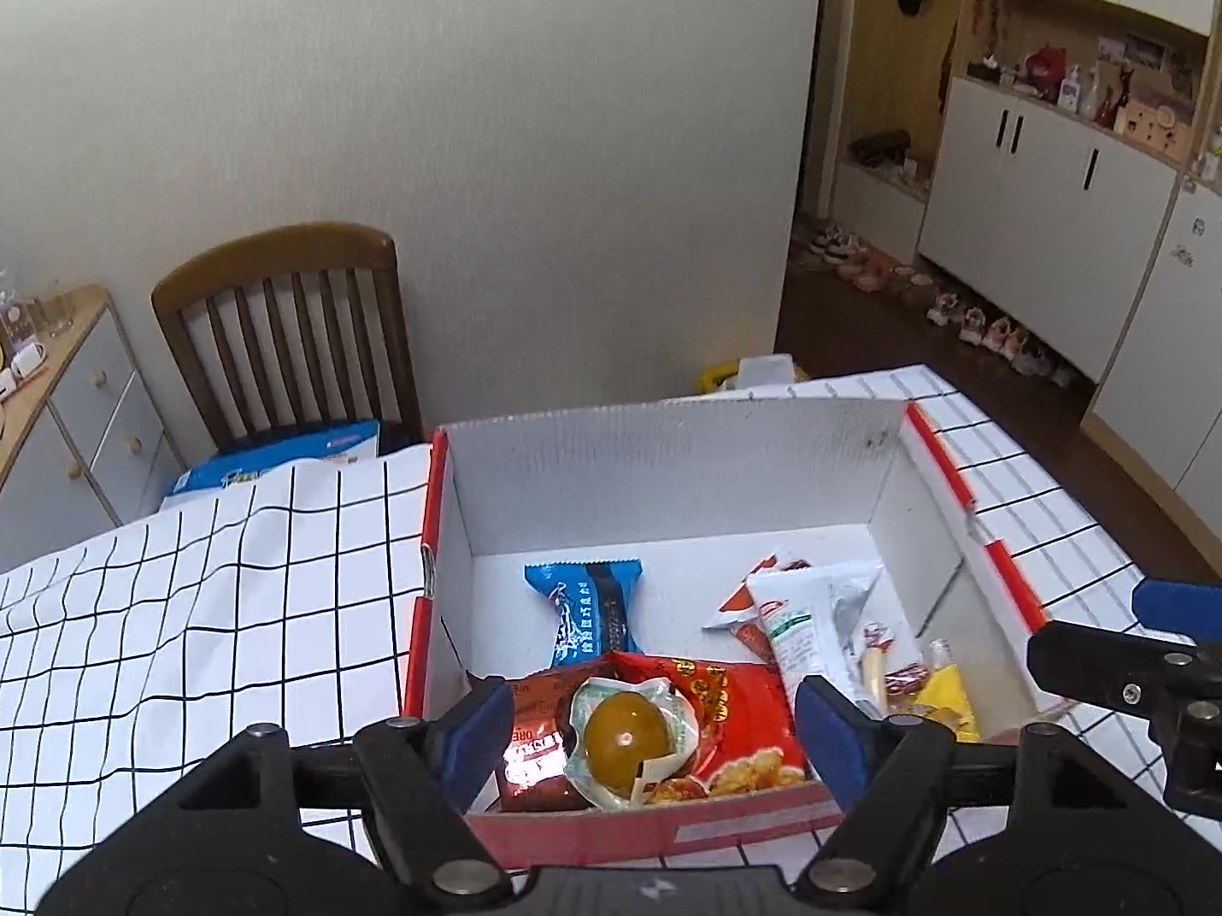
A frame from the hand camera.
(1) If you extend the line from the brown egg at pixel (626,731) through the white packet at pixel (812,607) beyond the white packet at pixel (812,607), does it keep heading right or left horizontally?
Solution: right
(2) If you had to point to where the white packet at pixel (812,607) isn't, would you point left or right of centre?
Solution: left
